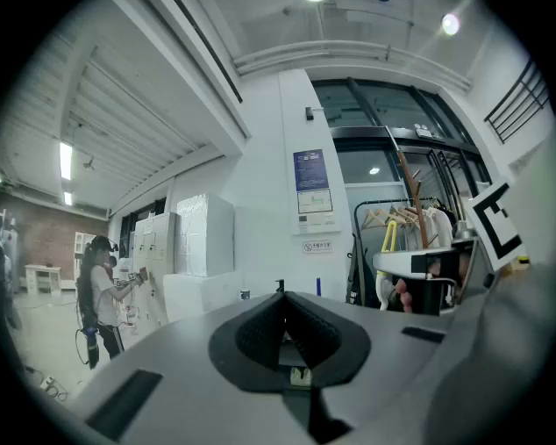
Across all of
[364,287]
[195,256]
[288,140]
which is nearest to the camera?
[364,287]

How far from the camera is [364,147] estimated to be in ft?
4.859

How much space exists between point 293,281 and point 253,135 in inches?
69.72

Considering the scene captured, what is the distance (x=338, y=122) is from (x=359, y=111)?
1.812 feet

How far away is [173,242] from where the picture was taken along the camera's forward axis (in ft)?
3.388

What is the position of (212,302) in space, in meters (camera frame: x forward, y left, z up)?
(0.778, 0.452, -0.548)

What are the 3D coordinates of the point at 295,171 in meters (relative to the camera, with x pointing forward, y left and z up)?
(1.243, -0.166, 0.500)

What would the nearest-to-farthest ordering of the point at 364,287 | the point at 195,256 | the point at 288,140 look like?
the point at 364,287
the point at 195,256
the point at 288,140

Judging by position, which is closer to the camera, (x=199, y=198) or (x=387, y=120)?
(x=199, y=198)

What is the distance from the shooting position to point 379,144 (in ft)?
4.622

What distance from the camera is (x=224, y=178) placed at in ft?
4.959

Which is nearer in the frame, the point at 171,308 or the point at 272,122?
the point at 171,308

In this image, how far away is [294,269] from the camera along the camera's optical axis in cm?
110.2

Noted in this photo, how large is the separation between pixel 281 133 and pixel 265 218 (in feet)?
3.440

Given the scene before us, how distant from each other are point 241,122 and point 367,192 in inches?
66.58

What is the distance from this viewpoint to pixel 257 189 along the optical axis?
1.350 meters

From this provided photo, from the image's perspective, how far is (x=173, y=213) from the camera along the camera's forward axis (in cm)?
106.6

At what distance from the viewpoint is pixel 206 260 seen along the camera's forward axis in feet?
2.962

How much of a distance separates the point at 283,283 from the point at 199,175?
5.776 feet

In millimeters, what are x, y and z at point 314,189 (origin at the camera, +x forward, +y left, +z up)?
(1154, -328, 303)

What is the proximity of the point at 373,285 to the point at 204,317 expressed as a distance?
41.35 inches

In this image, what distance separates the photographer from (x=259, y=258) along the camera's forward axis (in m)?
1.195

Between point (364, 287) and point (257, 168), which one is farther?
point (257, 168)
